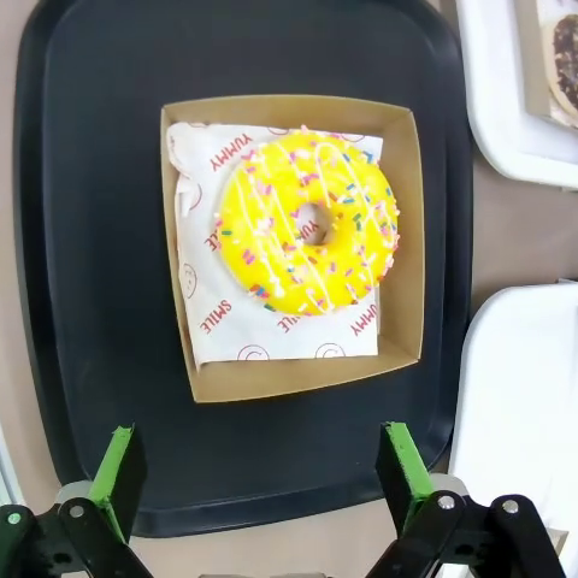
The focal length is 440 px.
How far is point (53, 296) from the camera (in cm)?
21.3
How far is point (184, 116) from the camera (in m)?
0.204
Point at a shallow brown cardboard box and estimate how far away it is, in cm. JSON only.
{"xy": [531, 35], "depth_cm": 25.3}
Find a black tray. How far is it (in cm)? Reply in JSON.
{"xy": [102, 63], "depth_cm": 19.7}
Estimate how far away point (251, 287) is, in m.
0.209
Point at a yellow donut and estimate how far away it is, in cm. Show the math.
Pixel: (298, 277)
Opposite edges: (222, 255), (391, 193)
Span in pixels = √((391 − 222)² + (255 − 193)²) = 180 px
Real span ≈ 9.1 cm
Distance = focal length × real span / span in pixels = 440 × 9.1 / 180 = 22.2 cm
